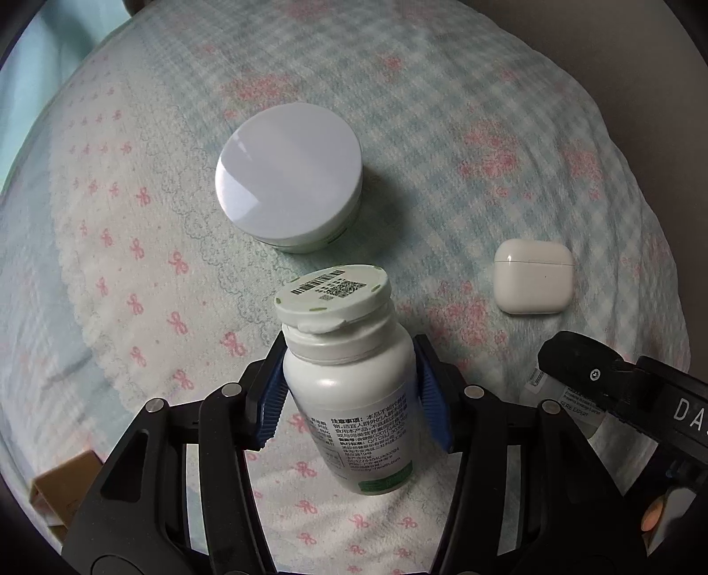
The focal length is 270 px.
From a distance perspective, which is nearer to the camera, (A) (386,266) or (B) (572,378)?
(B) (572,378)

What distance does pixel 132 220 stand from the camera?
0.469 ft

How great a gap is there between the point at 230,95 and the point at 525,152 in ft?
0.696

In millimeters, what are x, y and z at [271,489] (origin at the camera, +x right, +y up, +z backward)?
(-56, -149, -134)

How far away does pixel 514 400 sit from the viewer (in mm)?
139

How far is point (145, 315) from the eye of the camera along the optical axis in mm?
139

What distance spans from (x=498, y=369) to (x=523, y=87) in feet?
0.719

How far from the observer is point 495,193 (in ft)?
0.486

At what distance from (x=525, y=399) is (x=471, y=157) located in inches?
6.29

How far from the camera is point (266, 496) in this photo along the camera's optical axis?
0.133m

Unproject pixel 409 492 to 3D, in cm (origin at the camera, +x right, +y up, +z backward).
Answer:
(3.7, -14.8, -13.4)

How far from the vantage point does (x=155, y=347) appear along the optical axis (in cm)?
13.8

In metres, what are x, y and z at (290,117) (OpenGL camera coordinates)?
(-0.030, 0.071, -0.110)

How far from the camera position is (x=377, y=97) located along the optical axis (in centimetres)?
15.2

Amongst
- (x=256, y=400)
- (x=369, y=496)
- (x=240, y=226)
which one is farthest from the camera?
(x=369, y=496)

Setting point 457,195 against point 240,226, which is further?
point 457,195

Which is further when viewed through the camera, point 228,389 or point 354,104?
point 354,104

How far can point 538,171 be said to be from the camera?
0.485ft

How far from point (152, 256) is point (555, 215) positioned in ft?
0.887

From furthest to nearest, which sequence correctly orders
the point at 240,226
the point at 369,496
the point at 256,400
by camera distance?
the point at 369,496 → the point at 240,226 → the point at 256,400

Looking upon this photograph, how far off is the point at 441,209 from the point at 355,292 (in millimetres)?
92

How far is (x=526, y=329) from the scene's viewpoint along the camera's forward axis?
14.3cm

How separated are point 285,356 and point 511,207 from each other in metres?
0.153
